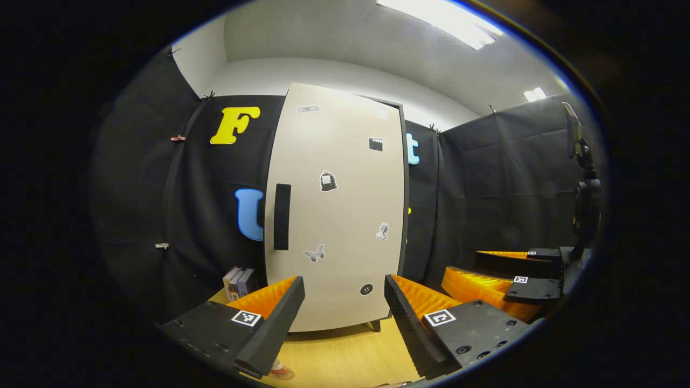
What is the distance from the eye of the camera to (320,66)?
44.30 inches

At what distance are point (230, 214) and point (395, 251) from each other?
81.3 cm

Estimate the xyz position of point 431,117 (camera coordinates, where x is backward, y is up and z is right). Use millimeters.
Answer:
(-1287, 810, 809)

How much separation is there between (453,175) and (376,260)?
1056 mm

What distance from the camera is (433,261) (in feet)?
3.39

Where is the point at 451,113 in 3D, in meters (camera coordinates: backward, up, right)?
(-1.404, 1.011, 1.173)

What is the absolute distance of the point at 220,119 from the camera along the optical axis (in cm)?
80.5

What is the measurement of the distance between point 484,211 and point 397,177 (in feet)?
2.79

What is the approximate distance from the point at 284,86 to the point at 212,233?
1.23 metres

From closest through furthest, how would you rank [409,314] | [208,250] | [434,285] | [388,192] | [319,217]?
[409,314] < [319,217] < [388,192] < [208,250] < [434,285]

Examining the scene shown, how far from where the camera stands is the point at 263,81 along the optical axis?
95.8cm

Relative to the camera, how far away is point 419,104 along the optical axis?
1280mm

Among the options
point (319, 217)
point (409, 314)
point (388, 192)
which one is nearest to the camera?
point (409, 314)

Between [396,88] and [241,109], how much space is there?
130.9cm

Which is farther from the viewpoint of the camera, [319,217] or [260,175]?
[260,175]

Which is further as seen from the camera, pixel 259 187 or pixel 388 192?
pixel 259 187

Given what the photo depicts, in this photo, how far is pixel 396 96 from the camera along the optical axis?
122.6 centimetres

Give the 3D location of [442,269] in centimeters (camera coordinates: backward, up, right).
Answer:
(-97.2, -59.2, 70.0)

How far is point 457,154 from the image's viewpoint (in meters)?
1.08

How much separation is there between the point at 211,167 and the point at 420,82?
6.895ft

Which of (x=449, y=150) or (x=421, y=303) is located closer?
(x=421, y=303)

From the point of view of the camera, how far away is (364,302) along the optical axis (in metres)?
0.39

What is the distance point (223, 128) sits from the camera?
80.7 centimetres
